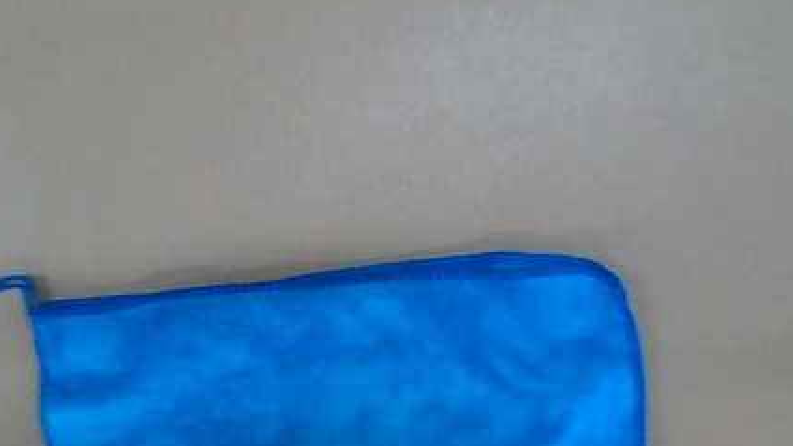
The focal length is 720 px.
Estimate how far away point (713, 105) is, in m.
0.332
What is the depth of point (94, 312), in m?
0.345
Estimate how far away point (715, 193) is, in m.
0.339
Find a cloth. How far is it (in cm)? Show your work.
Position in the image: (443, 404)
Opposite edges: (43, 425), (645, 396)
Size in the image = sqrt((645 - 43)^2 + (425 - 396)^2) = 603 px
Physical size ≈ 29.5 cm
Distance from the camera = focal length * physical size / size in the image = 720 * 29.5 / 603 = 35.2 cm
